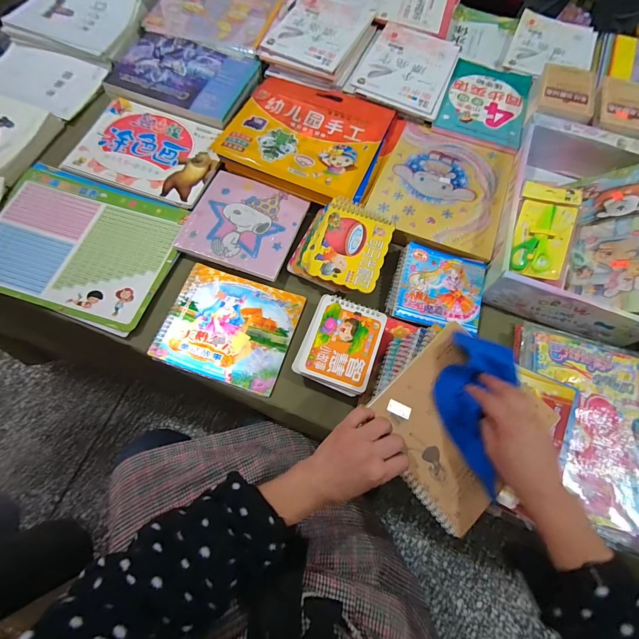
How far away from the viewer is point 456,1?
876 millimetres

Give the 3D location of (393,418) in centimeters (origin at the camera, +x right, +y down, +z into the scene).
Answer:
(9.6, 12.8, 42.9)

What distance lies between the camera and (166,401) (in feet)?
3.418

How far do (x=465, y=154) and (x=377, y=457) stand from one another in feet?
2.080

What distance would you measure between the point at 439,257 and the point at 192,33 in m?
0.799

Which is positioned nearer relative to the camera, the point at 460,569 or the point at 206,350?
the point at 206,350

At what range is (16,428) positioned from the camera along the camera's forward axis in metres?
0.988

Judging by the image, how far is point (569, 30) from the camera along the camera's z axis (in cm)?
86.8

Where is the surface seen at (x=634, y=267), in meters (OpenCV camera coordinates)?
(0.503, -0.083, 0.529)

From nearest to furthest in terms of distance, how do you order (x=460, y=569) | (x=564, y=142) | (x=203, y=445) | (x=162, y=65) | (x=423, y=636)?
(x=423, y=636)
(x=203, y=445)
(x=564, y=142)
(x=162, y=65)
(x=460, y=569)

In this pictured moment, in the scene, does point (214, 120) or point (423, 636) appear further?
point (214, 120)

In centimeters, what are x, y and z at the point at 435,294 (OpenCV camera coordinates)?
(20.2, -4.4, 57.8)

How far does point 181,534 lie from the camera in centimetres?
30.2

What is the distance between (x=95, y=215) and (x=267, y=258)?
34.6 cm

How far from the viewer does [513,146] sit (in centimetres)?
68.9

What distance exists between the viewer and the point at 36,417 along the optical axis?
100.7 cm

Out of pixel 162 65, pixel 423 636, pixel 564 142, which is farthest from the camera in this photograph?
pixel 162 65

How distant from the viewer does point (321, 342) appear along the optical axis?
0.511 metres

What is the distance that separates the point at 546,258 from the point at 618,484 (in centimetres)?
34.2

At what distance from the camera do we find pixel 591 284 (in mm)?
558

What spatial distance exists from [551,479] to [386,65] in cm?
84.4

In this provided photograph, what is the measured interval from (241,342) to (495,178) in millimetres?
591

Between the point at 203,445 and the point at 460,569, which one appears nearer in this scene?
the point at 203,445
